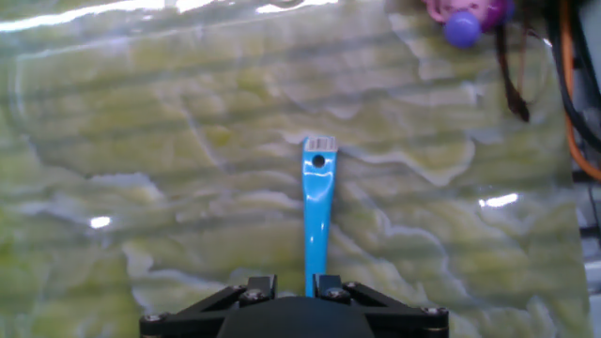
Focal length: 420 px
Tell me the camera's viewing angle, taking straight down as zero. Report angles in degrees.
5°
